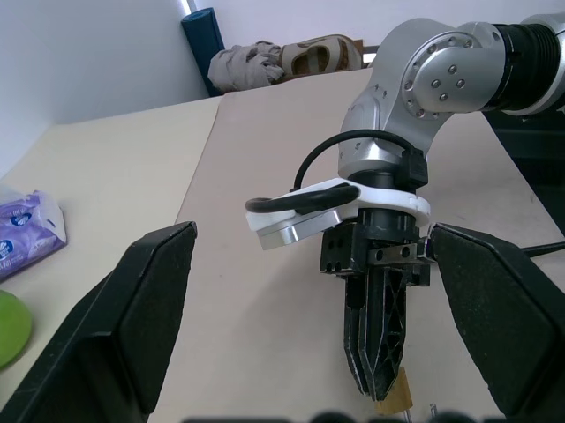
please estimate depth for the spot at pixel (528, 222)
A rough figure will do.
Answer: roughly 12 in
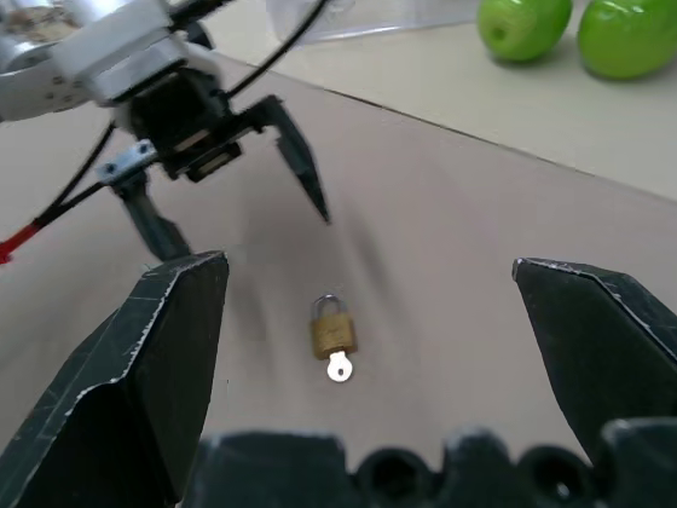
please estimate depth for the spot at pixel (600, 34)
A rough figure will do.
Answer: roughly 14 in
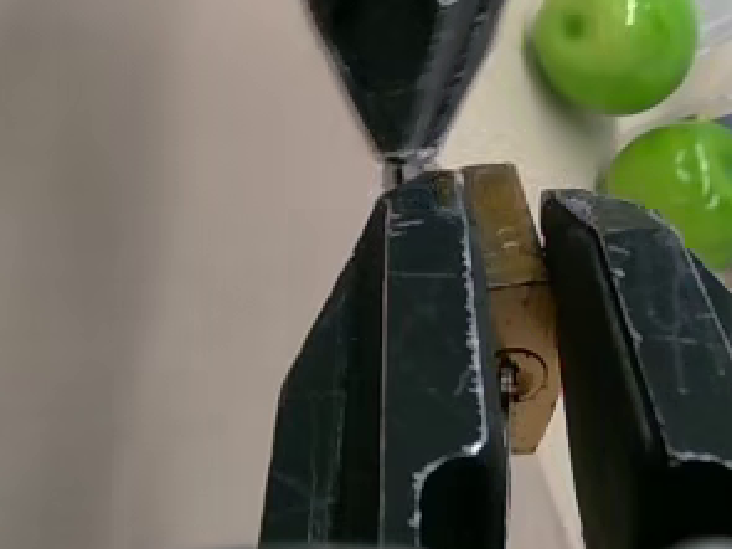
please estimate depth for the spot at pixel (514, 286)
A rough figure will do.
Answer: roughly 4 in
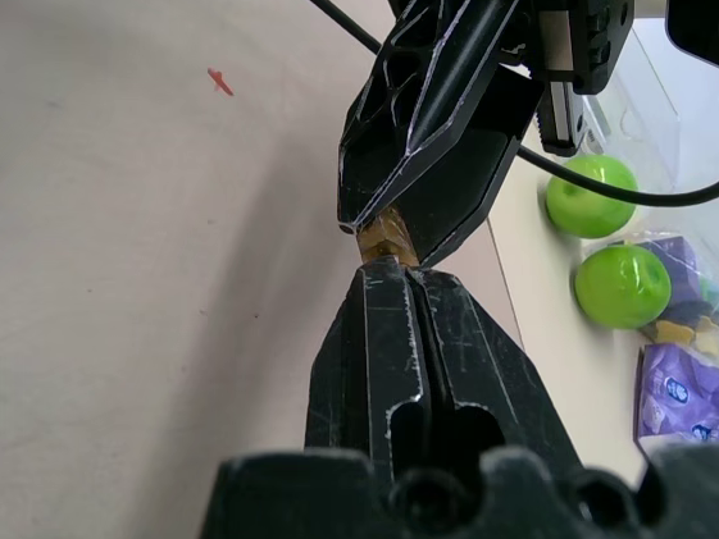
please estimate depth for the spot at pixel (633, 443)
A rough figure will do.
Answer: roughly 18 in
